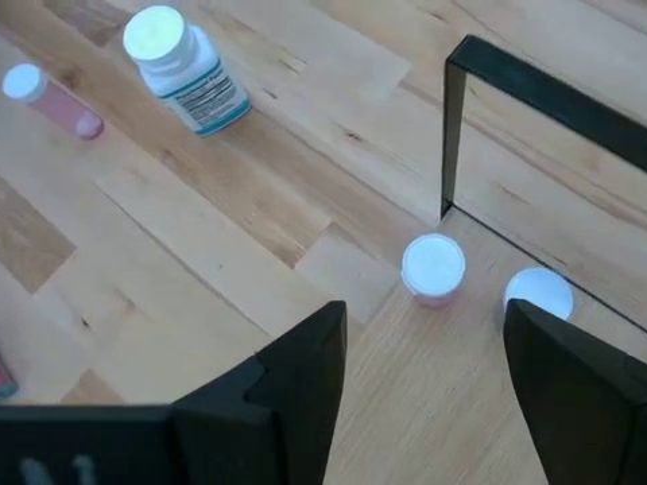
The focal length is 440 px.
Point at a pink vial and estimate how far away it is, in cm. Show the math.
Position in the image: (28, 88)
Endpoints: (45, 116), (62, 87)
Span in the image = √((62 − 45)² + (116 − 87)²) = 34 px
Actual span ≈ 2.4 cm
Distance from the camera = focal length × actual span ÷ span in the image = 440 × 2.4 ÷ 34 = 31.1 cm
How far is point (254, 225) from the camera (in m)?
0.311
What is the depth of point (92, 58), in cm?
36.9
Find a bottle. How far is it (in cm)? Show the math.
Position in the image: (188, 80)
Endpoints: (150, 91), (214, 48)
Span in the image = √((214 − 150)² + (91 − 48)²) = 77 px
Actual span ≈ 5.0 cm
Distance from the camera = focal length × actual span ÷ span in the image = 440 × 5.0 ÷ 77 = 28.6 cm
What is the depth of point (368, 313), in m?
0.286
